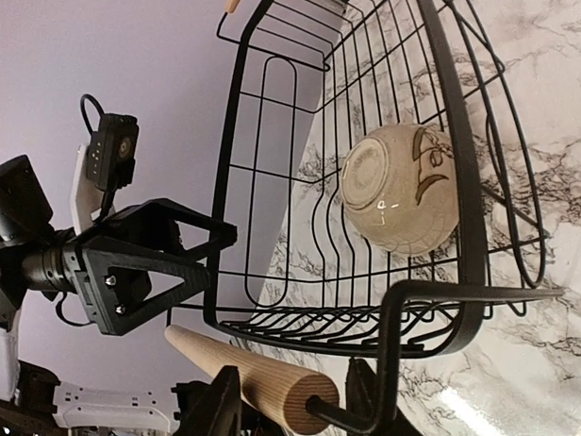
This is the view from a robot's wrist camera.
**Question:** Which is closer to where the photo was taken from, the point at (29,293) or the point at (374,147)?
**Answer:** The point at (374,147).

**Question:** Work out how much farther the point at (103,63) lies from the camera than the point at (487,394) does. Roughly is fine. Write numbers in words.
**Answer:** Two hundred forty-eight millimetres.

**Question:** I want to know how far the point at (522,421) is from the camera. Roughly is fine. Write numbers in words.
**Answer:** One hundred fifty-seven millimetres.

**Question:** Depth of the point at (385,111) from the viewer? Roughly is fine. Write numbers in words.
**Answer:** Three hundred sixty-eight millimetres.

**Question:** The point at (103,63) to the point at (29,293), how far? Roughly is fine. Write numbers in words.
**Answer:** Four hundred forty-three millimetres.

**Question:** How far is it from the point at (522,421) over to the point at (487,394)? Roughly is fine. Write numbers in words.
**Answer:** Thirty-eight millimetres.

**Question:** How long would a straight line from the point at (385,111) to the point at (323,41) be? Roughly is fine. Write numbers in words.
**Answer:** Two hundred seventy-four millimetres.

**Question:** For this image, determine the depth of the point at (323,41). Roughly is fine. Write numbers in words.
**Answer:** Five hundred forty-five millimetres.

